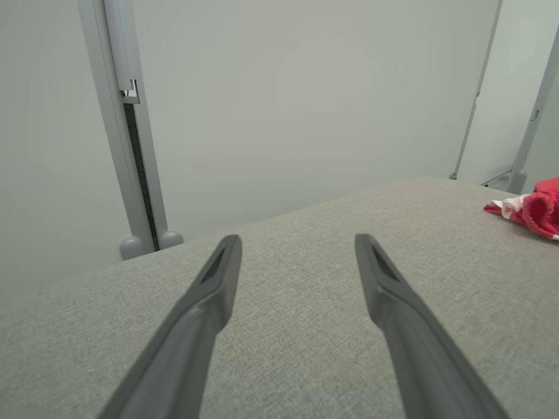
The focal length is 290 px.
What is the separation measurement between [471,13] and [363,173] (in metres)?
0.59

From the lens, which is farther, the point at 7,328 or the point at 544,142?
the point at 544,142

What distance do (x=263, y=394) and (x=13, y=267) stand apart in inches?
20.73

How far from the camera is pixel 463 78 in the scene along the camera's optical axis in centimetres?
90.0

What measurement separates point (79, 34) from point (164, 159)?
20.4cm

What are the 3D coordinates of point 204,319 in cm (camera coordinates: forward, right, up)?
(7.1, -1.9, -2.8)

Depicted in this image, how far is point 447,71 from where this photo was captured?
0.84 m

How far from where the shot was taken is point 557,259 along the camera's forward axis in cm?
23.0

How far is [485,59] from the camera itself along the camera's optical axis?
0.92 metres

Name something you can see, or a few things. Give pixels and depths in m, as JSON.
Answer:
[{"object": "pale grey upright post", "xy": [130, 146], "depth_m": 0.501}]

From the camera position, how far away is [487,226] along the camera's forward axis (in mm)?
294

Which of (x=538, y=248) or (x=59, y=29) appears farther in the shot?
(x=59, y=29)

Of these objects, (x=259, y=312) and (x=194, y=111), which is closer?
(x=259, y=312)

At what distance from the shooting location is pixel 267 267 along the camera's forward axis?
23.0 centimetres

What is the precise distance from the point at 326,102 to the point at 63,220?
55.3cm

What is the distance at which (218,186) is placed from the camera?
0.59 m

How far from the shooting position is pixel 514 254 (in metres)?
0.24

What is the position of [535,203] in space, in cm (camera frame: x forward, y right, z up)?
(25.9, 25.6, 0.7)
